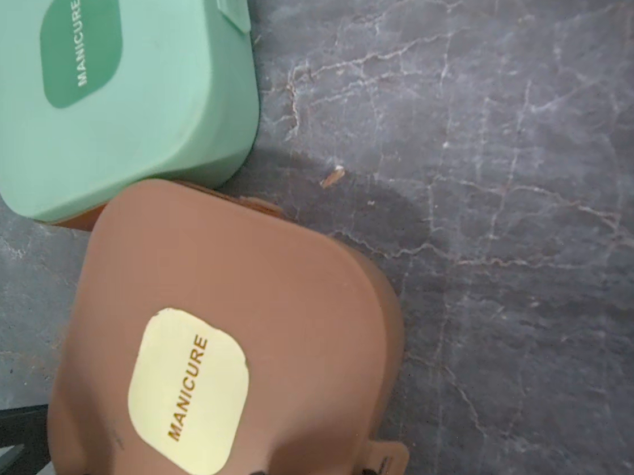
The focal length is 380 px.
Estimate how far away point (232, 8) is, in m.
0.122
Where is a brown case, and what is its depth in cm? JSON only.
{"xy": [182, 250], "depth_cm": 11.6}
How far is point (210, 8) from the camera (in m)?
0.117
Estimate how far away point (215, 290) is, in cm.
11.1
